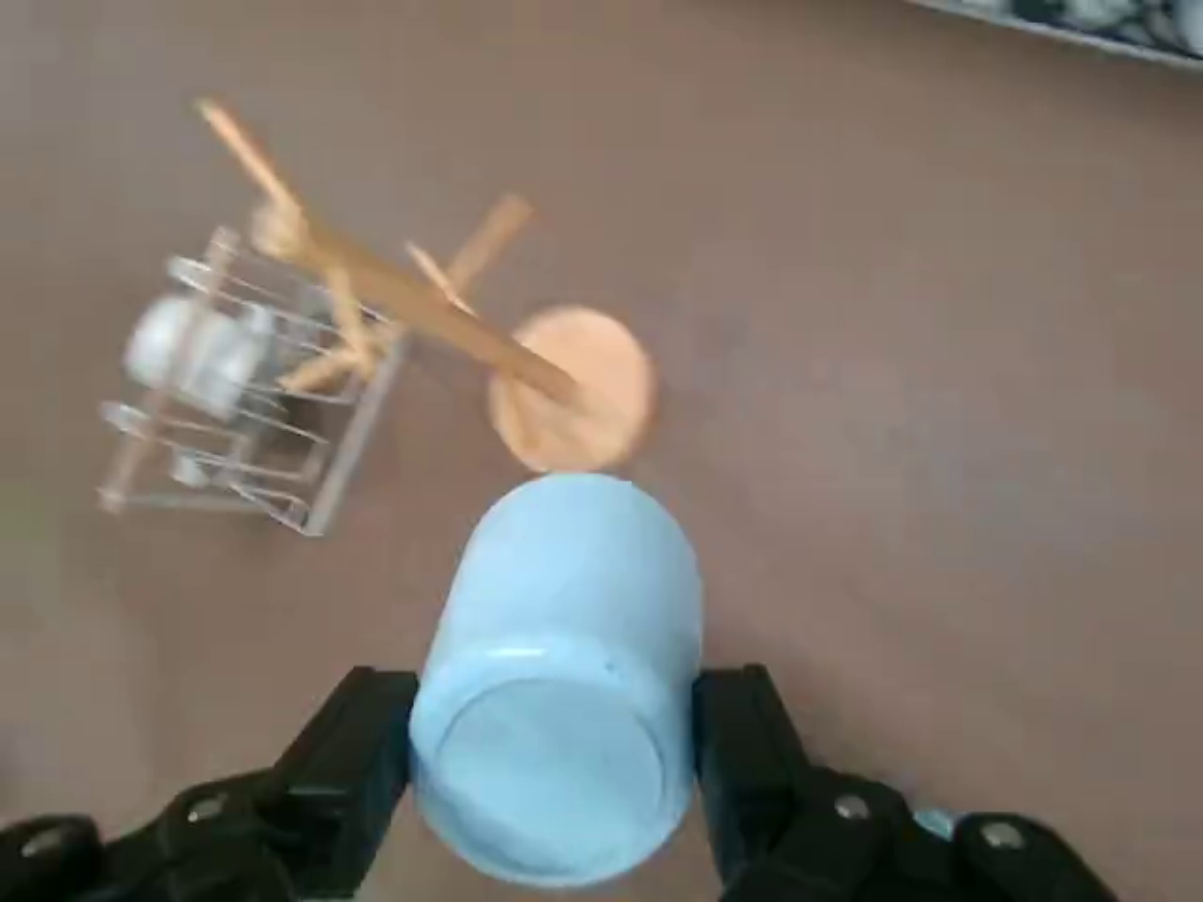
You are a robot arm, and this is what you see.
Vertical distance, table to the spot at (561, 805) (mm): 465
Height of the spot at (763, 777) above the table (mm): 477
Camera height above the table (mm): 586
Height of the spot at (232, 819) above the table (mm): 511
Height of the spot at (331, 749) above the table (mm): 492
